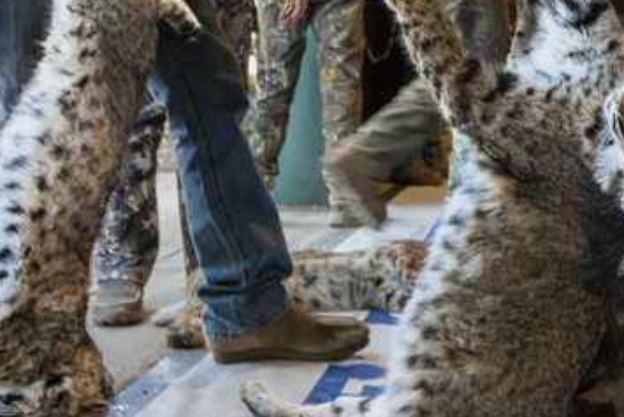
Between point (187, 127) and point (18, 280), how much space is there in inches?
24.2

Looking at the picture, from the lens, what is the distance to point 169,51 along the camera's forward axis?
281 centimetres

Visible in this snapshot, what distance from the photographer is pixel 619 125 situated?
178 cm

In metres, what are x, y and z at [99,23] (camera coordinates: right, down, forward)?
(-0.55, -0.48, 2.68)

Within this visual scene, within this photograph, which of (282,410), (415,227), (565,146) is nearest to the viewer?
(565,146)

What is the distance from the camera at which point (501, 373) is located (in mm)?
1984

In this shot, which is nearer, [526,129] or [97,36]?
[526,129]

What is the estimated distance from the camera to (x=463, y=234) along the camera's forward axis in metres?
2.05

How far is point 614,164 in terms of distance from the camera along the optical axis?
188 cm

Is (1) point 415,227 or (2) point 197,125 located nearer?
(2) point 197,125

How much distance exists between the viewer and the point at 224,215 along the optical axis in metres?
2.88

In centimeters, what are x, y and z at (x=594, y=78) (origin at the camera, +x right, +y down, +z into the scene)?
(56, -26, 197)

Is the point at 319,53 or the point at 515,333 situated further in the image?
the point at 319,53

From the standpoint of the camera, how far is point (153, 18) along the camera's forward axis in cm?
274

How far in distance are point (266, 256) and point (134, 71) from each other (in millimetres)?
626

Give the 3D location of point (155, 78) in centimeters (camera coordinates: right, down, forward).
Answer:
(-43, -36, 288)

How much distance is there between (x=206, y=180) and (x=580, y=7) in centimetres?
124

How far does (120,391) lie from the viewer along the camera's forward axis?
288 cm

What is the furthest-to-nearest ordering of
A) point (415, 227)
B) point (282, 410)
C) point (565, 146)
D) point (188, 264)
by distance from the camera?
point (415, 227)
point (188, 264)
point (282, 410)
point (565, 146)

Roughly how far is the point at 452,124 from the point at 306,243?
308cm

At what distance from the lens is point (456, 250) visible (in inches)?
80.7

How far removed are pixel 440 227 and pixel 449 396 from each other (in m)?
0.35

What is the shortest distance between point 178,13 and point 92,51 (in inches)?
9.7
